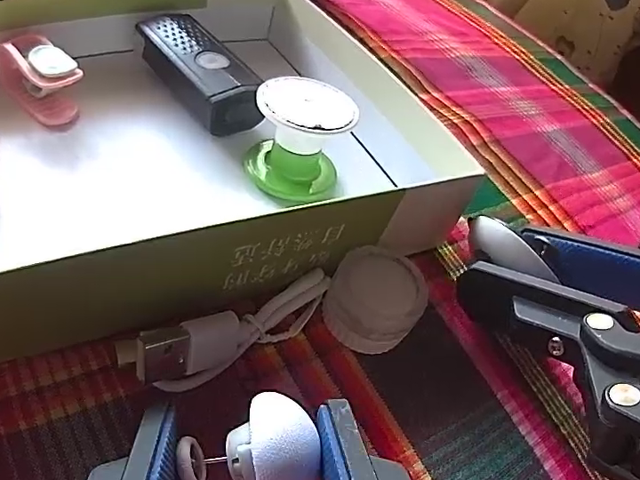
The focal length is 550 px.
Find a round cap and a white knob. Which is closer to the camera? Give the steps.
Round cap: pixel (374, 299), depth: about 14.7 cm
White knob: pixel (280, 451), depth: about 10.4 cm
Depths: 10.4 < 14.7
Closer: white knob
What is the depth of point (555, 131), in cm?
26.6
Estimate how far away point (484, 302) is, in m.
0.145
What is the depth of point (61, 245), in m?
0.157
